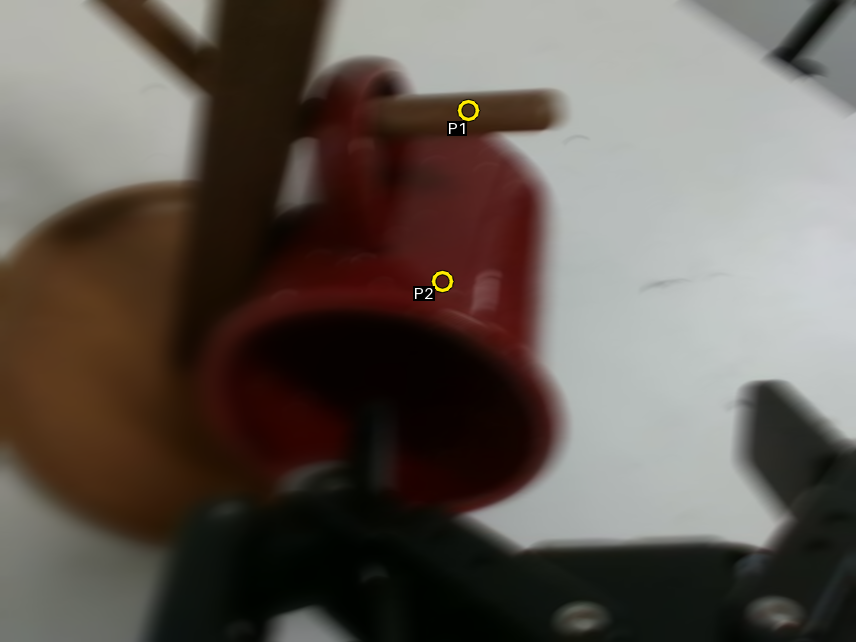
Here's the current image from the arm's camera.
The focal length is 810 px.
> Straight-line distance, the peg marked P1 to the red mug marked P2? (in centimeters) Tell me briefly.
About 4.1 cm apart.
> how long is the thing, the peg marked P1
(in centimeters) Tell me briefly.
It measures roughly 4.5 cm.
